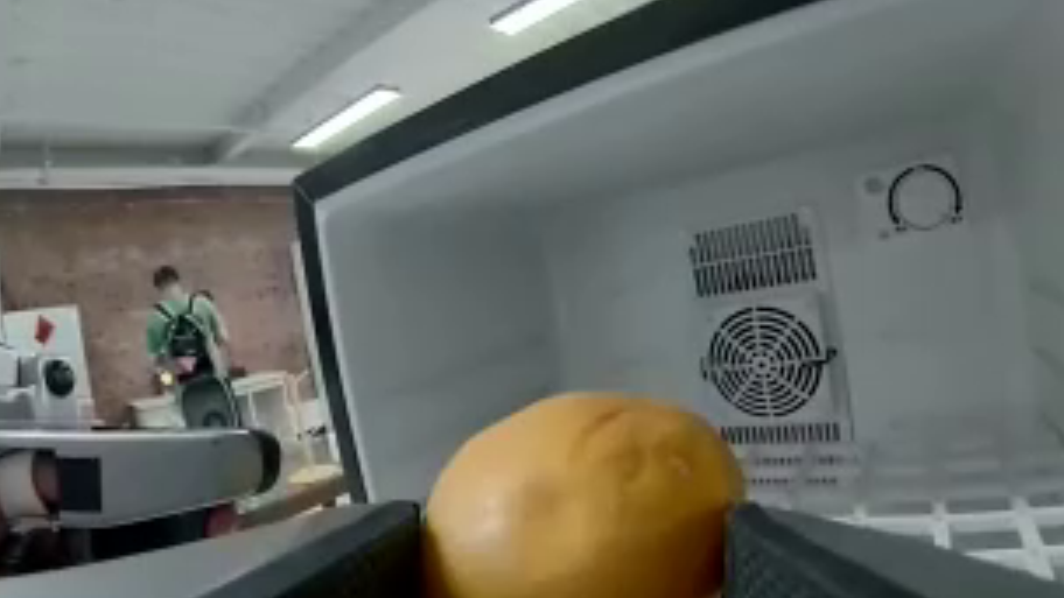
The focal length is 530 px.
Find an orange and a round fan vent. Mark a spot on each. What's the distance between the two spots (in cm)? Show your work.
Orange: pixel (579, 554), depth ≈ 8.4 cm
Round fan vent: pixel (771, 368), depth ≈ 35.0 cm
Difference in the image plane ≈ 14.4 cm
Depth difference = 35.0 - 8.4 = 26.6 cm
Total distance = √(difference in the image plane² + depth difference²) = √(14.4² + 26.6²) = 30.2 cm
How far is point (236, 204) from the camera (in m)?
4.245
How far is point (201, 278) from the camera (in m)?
3.910
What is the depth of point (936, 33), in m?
0.150
